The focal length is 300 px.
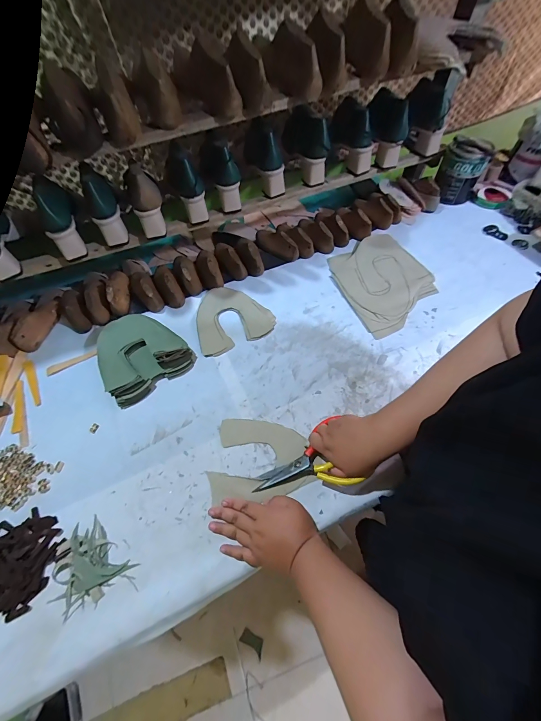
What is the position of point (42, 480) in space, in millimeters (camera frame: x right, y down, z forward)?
(-404, 213, 532)

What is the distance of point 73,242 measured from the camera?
637 millimetres

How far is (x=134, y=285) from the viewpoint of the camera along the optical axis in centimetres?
70.9

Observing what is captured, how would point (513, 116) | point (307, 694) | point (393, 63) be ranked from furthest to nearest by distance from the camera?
1. point (513, 116)
2. point (307, 694)
3. point (393, 63)

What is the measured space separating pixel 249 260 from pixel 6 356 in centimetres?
57.5

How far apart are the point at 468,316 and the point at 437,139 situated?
18.66 inches

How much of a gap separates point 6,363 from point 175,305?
1.225 ft

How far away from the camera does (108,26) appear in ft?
2.141

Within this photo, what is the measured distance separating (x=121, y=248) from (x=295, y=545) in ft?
2.255

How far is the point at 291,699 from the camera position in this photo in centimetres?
92.8

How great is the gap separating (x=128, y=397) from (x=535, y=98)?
6.115ft

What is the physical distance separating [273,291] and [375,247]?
30.0 centimetres

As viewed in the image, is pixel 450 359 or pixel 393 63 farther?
pixel 393 63

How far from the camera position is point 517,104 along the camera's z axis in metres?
1.195

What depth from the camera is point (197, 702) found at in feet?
3.048

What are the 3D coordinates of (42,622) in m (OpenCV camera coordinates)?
(-0.326, 0.376, 0.431)

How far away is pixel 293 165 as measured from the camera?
1.021 metres

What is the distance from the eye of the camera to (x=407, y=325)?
66.9cm

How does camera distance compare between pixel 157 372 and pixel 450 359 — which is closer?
pixel 450 359

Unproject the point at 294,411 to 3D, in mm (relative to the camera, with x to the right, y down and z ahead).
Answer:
(47, 98, 581)

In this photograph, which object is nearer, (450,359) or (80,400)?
(450,359)

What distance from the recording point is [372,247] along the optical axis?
0.783m

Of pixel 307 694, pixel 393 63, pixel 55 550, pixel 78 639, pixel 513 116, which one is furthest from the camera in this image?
pixel 513 116
